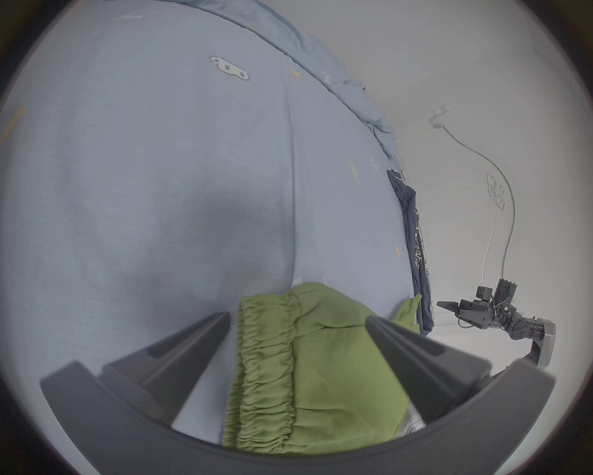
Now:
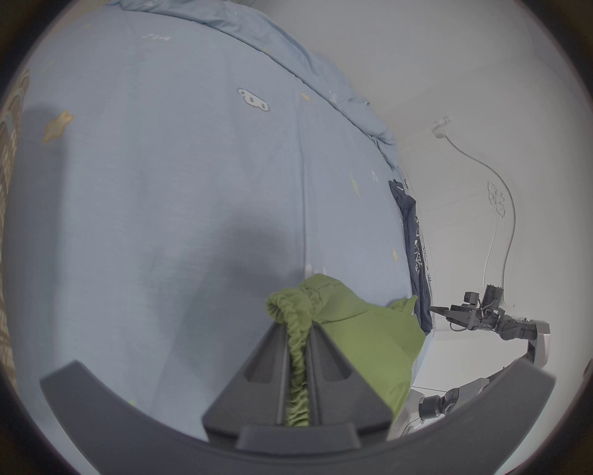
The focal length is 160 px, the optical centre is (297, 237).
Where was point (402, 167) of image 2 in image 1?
[398, 157]
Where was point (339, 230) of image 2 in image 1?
[339, 226]
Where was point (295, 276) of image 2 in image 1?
[280, 295]
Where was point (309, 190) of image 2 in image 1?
[300, 174]
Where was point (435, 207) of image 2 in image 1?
[432, 198]
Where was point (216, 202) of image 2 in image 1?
[156, 192]
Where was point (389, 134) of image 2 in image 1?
[386, 121]
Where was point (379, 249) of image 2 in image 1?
[383, 246]
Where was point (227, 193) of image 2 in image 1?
[174, 178]
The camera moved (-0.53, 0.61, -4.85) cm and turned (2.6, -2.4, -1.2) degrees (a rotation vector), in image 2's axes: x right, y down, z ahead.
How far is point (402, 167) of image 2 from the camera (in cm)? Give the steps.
Match in image 1: (398, 157)
Lens distortion: too large to triangulate
Depth by eye: about 101.7 cm
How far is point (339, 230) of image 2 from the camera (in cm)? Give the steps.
Match in image 1: (339, 226)
Lens distortion: small
Corrected for the turn = (339, 226) rotated by (-2.6, 2.4, 1.2) degrees = (346, 234)
Shift in x = 346 - 339 = 7 px, too small to triangulate
Depth by eye: about 21.9 cm
